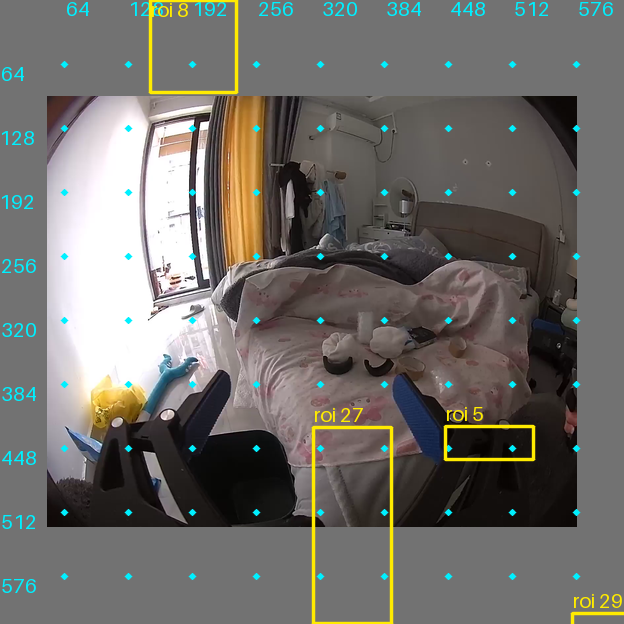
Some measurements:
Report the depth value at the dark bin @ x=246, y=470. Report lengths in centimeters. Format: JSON {"estimate_cm": 44.9}
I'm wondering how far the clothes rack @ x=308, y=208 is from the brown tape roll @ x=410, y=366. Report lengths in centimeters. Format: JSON {"estimate_cm": 214.4}
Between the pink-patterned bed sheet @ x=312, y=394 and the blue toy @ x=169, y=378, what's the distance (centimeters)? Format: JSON {"estimate_cm": 97.1}
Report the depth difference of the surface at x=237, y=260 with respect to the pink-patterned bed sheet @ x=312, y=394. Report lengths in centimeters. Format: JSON {"estimate_cm": 165.6}
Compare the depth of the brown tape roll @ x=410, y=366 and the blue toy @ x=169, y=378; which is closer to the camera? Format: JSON {"estimate": "brown tape roll"}
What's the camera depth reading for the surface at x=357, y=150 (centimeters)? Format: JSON {"estimate_cm": 211.8}
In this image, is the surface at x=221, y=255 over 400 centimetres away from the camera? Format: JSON {"estimate": false}
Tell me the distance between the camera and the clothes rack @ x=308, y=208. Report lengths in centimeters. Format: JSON {"estimate_cm": 203.7}
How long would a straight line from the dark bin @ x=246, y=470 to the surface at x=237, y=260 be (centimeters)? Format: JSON {"estimate_cm": 191.1}
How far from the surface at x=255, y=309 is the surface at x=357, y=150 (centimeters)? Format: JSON {"estimate_cm": 293.1}
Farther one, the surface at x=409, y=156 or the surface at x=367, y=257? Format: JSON {"estimate": "surface at x=409, y=156"}
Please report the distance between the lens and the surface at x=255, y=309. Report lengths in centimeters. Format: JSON {"estimate_cm": 48.1}
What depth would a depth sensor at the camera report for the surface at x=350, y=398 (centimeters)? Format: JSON {"estimate_cm": 27.8}
